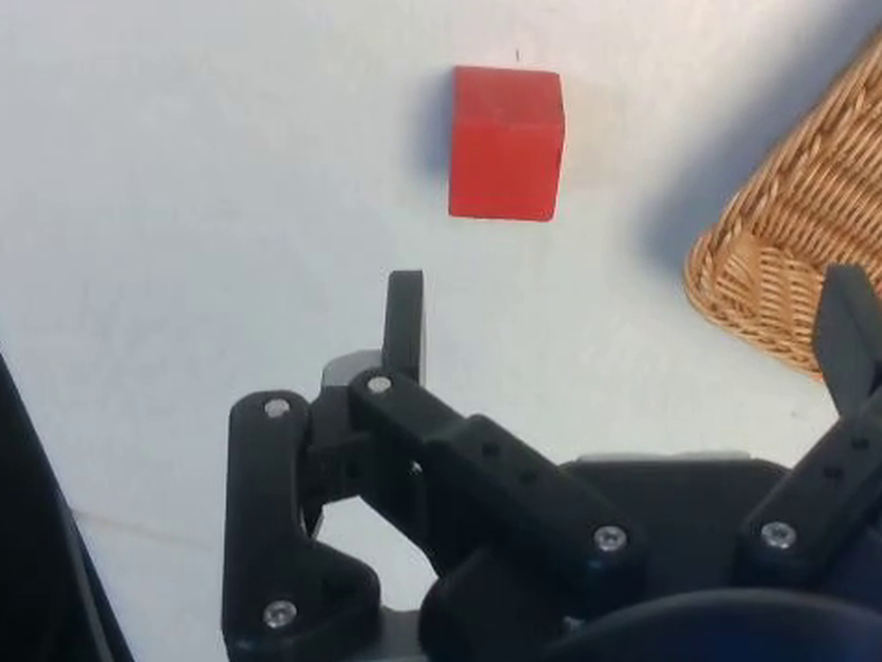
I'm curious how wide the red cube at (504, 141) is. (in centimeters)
That'd be about 4.9 cm.

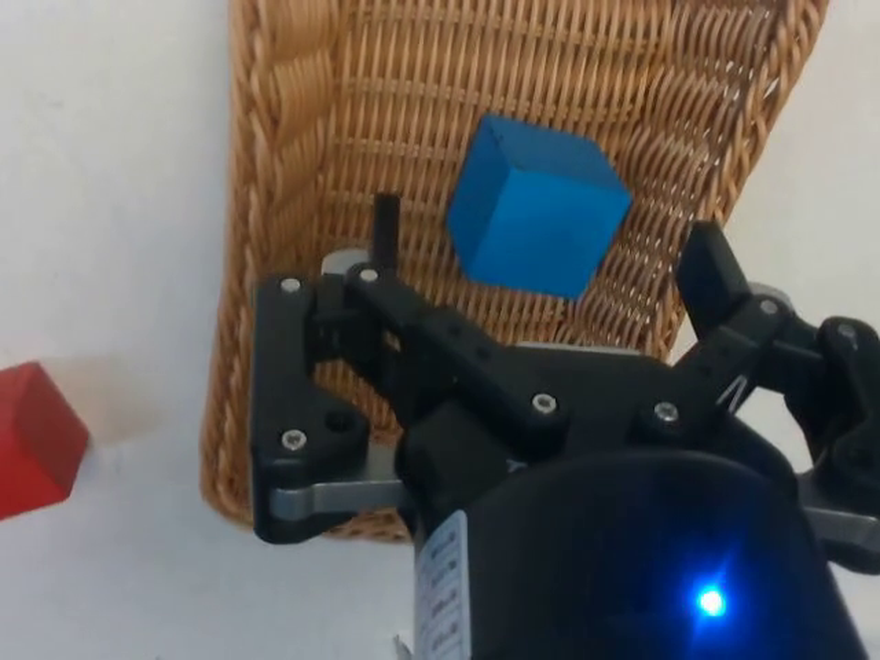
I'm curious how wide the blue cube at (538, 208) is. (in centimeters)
That'd be about 7.0 cm.

